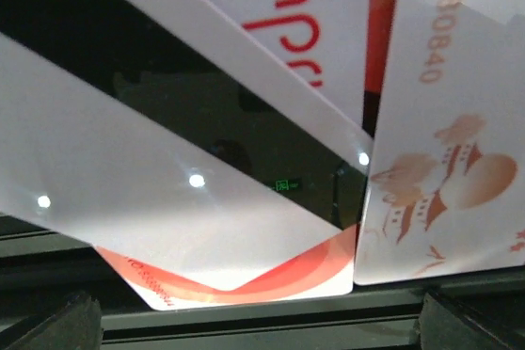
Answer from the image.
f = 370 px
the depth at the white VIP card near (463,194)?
2.5 in.
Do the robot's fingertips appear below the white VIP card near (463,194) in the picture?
Yes.
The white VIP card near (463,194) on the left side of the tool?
No.
